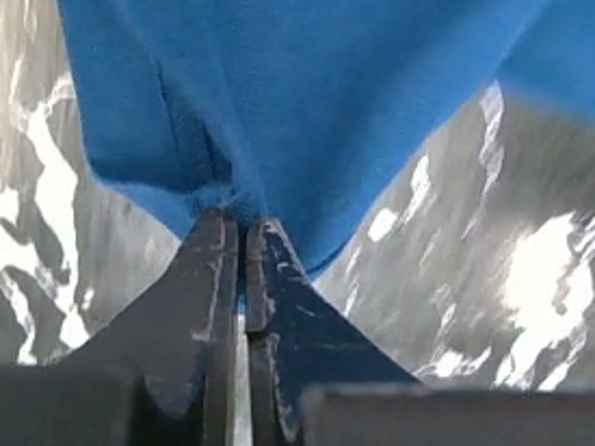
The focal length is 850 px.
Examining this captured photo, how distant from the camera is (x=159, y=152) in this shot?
0.20m

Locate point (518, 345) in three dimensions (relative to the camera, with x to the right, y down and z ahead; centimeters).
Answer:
(7.3, 4.0, 28.8)

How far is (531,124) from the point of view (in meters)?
0.26

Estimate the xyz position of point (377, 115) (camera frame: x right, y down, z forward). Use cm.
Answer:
(2.0, -2.7, 20.9)

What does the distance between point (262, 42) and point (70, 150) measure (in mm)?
68

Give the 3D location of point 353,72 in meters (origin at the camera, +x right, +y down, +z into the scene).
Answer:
(0.014, -0.038, 0.209)

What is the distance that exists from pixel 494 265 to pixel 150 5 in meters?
0.14

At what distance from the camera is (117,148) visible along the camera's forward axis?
0.660 feet

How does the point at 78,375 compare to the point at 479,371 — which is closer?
the point at 78,375

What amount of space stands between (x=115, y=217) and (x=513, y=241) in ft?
0.41

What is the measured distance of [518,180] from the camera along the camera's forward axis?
26.2 centimetres

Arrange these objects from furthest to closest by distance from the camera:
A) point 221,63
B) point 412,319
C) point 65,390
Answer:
point 412,319 → point 221,63 → point 65,390

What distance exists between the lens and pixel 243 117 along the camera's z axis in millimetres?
196

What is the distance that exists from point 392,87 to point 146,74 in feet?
0.20

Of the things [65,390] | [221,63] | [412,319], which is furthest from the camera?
[412,319]

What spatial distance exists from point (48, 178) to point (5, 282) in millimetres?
36

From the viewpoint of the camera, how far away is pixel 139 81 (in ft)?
0.66

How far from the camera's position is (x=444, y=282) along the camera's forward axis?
27.3cm

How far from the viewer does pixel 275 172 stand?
7.67 inches

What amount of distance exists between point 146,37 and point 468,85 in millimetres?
86

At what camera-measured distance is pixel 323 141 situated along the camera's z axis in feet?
0.66

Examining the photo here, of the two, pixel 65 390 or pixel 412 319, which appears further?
pixel 412 319
